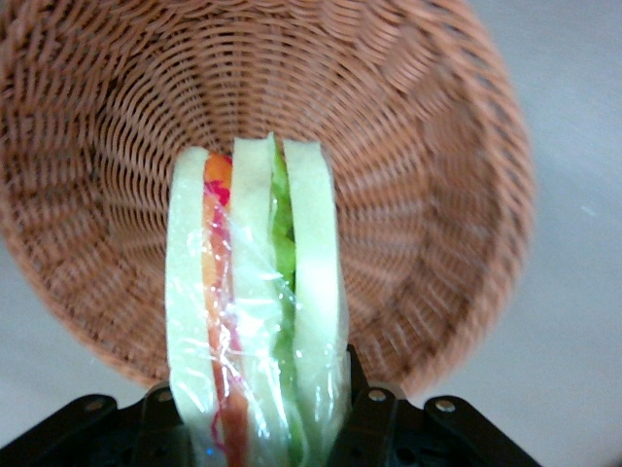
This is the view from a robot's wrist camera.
The gap between the jaw tips and the basket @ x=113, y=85 is about 18.6 cm.
